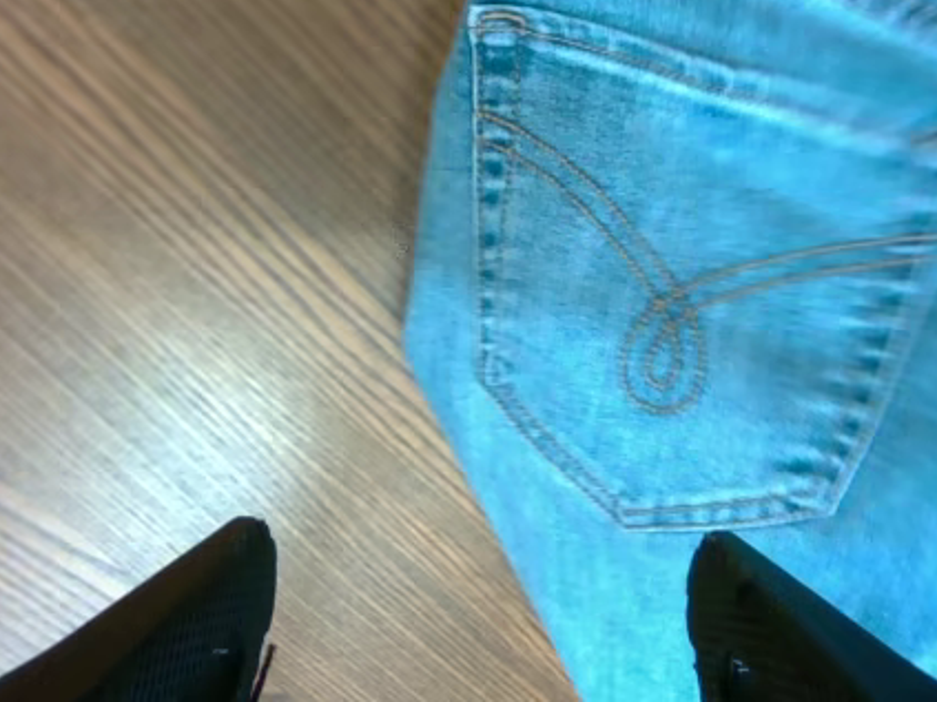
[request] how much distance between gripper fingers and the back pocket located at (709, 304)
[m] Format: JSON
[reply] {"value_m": 0.194}
